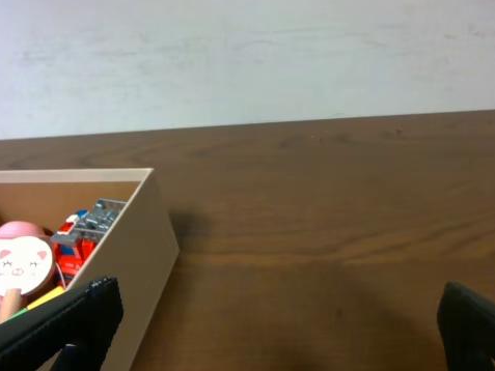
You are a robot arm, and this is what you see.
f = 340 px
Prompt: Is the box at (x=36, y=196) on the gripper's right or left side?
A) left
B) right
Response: A

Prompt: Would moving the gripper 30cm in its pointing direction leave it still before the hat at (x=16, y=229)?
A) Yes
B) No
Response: B

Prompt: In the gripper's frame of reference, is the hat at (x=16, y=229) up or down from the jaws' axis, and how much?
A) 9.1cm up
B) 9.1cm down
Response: B

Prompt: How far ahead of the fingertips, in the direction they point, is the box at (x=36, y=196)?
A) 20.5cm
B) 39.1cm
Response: A

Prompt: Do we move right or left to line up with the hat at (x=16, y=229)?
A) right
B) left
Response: B

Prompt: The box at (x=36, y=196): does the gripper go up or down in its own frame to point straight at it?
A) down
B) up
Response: A

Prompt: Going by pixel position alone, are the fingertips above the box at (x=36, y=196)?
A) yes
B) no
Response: B

